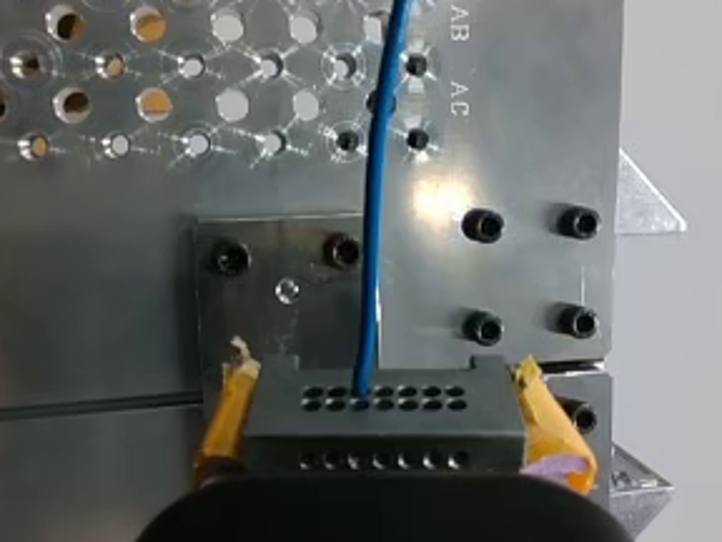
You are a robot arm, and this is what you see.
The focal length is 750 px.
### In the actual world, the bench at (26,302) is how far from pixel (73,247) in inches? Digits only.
0.7

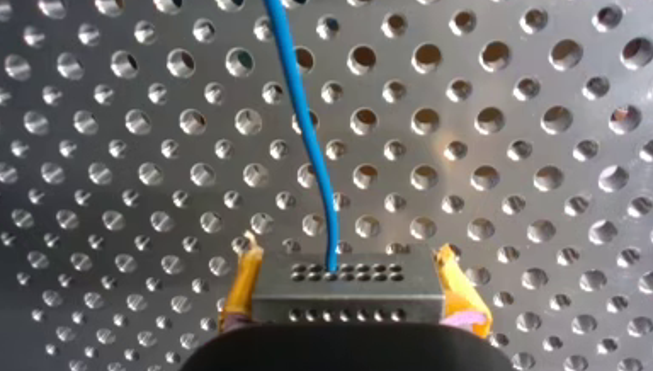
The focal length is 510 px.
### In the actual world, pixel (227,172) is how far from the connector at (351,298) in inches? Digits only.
3.7

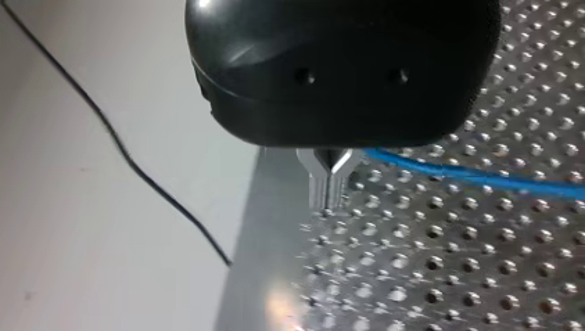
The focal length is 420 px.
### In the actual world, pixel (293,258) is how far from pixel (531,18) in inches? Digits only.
10.1

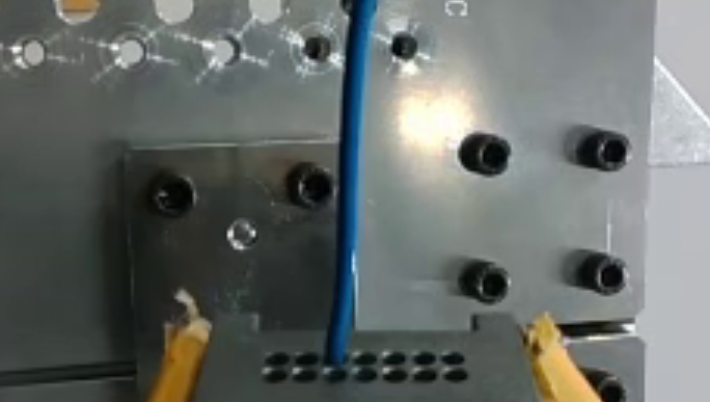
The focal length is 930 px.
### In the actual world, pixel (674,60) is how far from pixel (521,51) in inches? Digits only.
2.5

